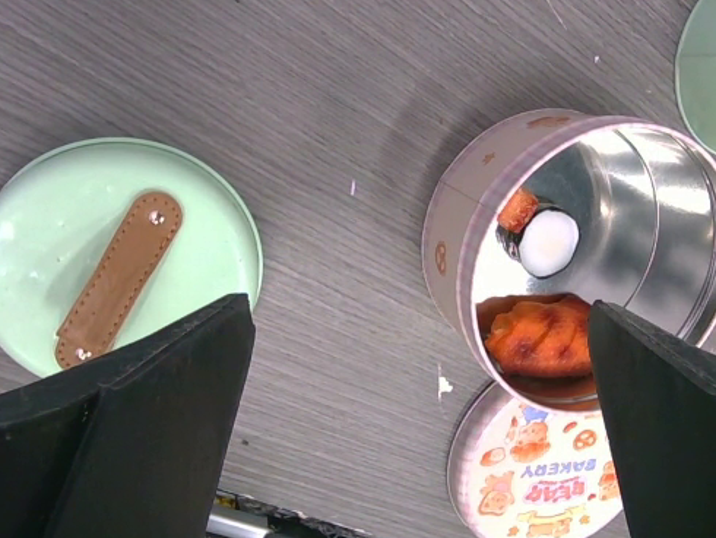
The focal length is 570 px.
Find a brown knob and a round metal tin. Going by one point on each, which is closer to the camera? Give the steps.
Brown knob: at (117, 278), depth ≈ 21.5 cm
Round metal tin: at (449, 241), depth ≈ 24.8 cm
Comparison: 21.5 < 24.8
Answer: brown knob
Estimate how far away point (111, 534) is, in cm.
8.2
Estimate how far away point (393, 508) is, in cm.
32.7
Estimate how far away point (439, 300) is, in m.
0.278
